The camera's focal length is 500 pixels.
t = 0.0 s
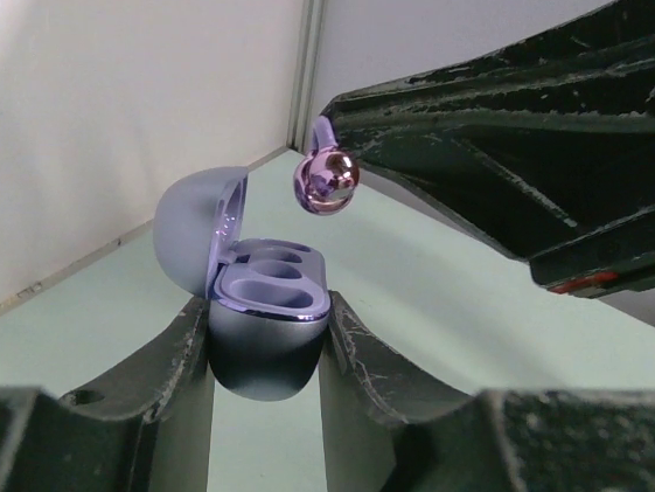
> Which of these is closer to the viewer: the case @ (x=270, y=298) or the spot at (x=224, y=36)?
the case @ (x=270, y=298)
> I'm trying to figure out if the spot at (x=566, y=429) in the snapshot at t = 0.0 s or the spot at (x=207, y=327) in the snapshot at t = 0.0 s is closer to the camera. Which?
the spot at (x=566, y=429) in the snapshot at t = 0.0 s
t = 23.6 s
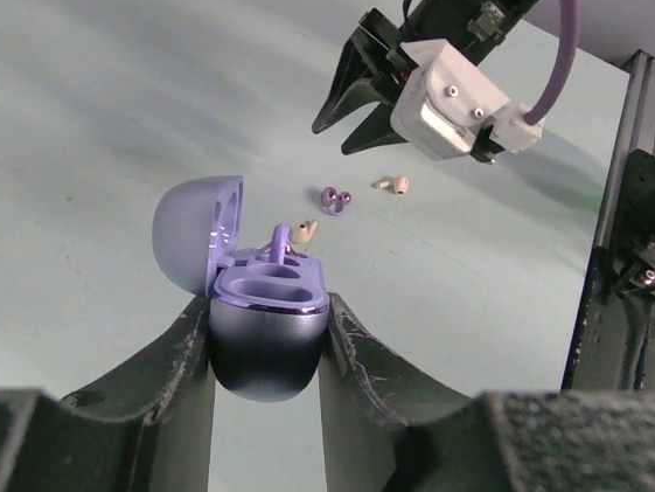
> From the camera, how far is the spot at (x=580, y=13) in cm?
roughly 74.6 cm
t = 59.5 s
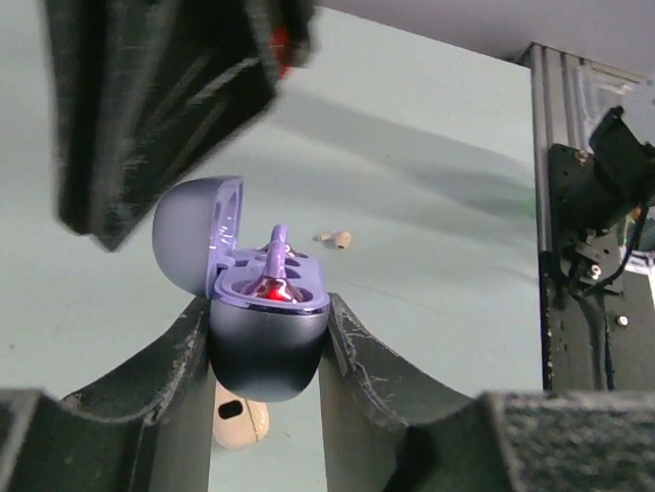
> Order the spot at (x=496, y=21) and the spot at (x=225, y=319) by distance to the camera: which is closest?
the spot at (x=225, y=319)
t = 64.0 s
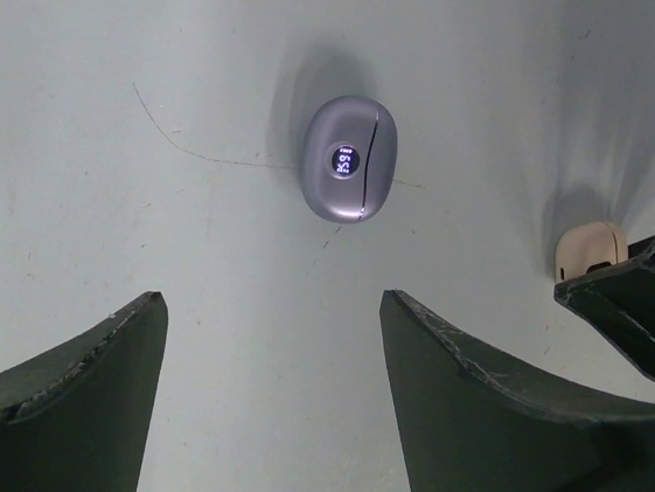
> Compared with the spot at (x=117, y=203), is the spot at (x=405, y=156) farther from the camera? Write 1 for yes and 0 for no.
1
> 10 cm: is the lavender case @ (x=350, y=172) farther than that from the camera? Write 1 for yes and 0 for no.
1
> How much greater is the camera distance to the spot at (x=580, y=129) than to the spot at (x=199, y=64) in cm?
roughly 9.3 cm
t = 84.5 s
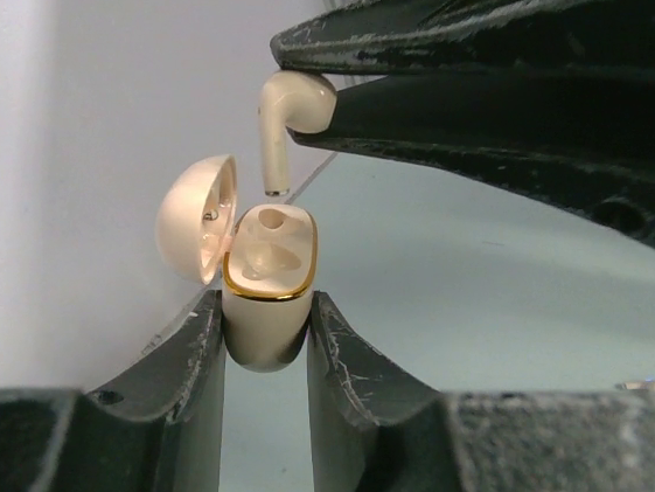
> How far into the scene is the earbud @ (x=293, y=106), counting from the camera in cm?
roughly 12.0 cm
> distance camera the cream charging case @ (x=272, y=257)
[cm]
roughly 12.8 cm
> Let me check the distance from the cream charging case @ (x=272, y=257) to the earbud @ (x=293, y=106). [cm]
roughly 3.8 cm
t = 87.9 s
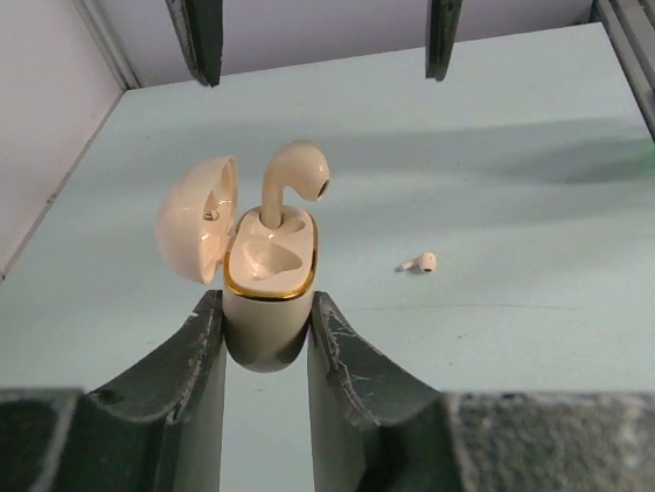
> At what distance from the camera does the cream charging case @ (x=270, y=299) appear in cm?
roughly 11.5 cm
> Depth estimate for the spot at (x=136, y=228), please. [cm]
roughly 58.4 cm
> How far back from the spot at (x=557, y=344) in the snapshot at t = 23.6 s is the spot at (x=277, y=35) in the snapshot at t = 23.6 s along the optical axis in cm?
roughly 10.1 cm
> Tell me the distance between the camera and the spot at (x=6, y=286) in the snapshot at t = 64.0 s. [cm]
roughly 22.2 cm
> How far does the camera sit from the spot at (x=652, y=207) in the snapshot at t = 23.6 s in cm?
roughly 55.1 cm
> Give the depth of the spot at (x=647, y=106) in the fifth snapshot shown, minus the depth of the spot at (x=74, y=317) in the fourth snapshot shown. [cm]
-14.1 cm
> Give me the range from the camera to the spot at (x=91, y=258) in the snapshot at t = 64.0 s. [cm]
roughly 23.3 cm
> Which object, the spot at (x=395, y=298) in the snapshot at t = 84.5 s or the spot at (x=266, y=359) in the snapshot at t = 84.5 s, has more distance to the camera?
the spot at (x=395, y=298) in the snapshot at t = 84.5 s
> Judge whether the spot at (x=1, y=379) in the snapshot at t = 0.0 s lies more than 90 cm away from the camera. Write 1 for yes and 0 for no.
0
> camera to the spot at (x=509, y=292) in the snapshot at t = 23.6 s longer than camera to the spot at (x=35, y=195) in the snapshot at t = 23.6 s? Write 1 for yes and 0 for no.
1
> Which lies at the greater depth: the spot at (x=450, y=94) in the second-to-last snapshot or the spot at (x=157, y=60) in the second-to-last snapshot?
the spot at (x=157, y=60) in the second-to-last snapshot
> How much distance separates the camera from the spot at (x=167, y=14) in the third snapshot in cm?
roughly 13.0 cm
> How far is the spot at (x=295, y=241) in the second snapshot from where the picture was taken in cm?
roughly 45.3 cm
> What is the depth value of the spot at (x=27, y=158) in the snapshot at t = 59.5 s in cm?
roughly 47.6 cm
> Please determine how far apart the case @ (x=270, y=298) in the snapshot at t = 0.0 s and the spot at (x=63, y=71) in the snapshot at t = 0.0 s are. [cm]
roughly 53.8 cm
